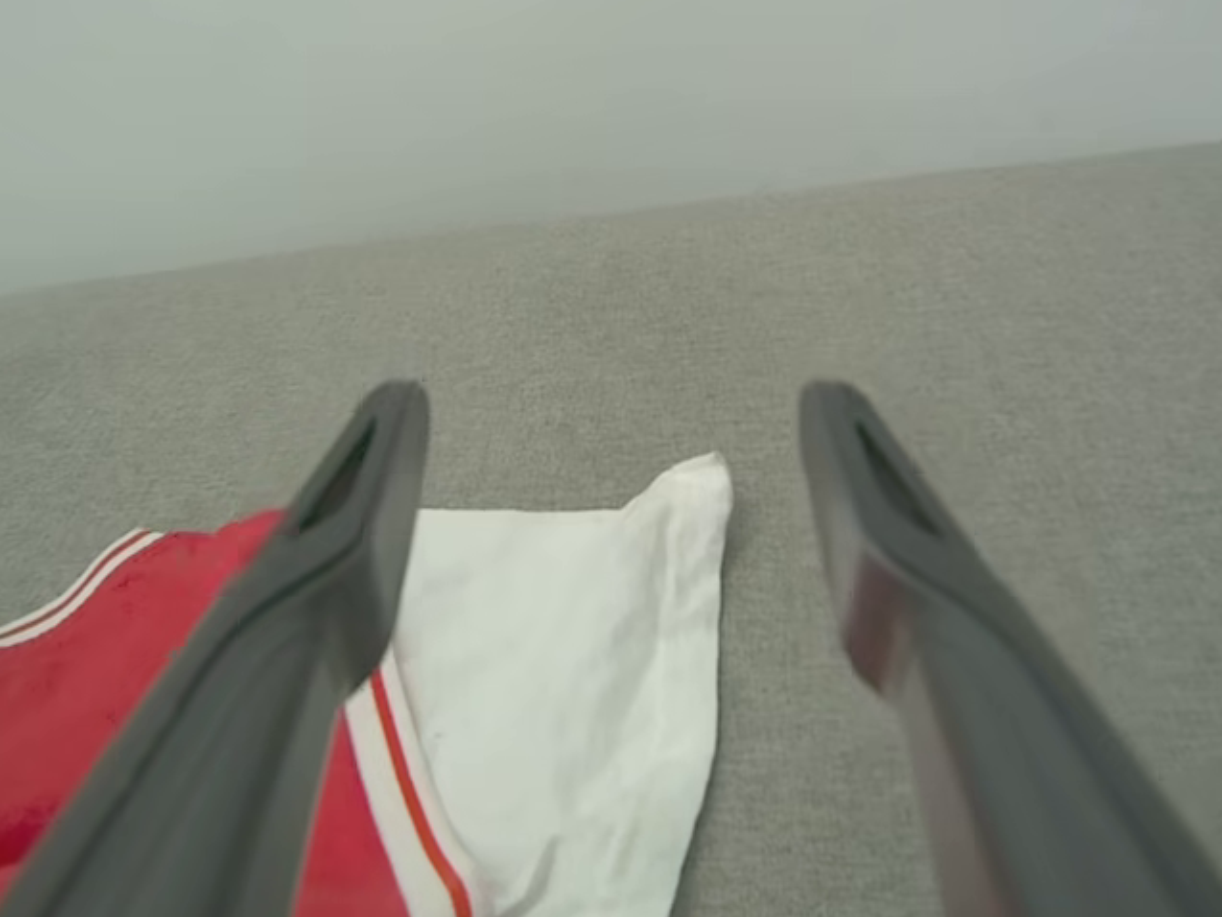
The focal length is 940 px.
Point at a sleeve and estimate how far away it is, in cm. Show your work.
Pixel: (559, 693)
Endpoints: (403, 692), (718, 714)
Size in the image = √((718 - 403)² + (714 - 692)²) = 316 px
Actual size ≈ 8.9 cm
Distance from the camera = focal length · actual size / size in the image = 940 · 8.9 / 316 = 26.5 cm
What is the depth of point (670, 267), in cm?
43.1
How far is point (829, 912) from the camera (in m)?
0.210
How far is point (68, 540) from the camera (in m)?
0.349
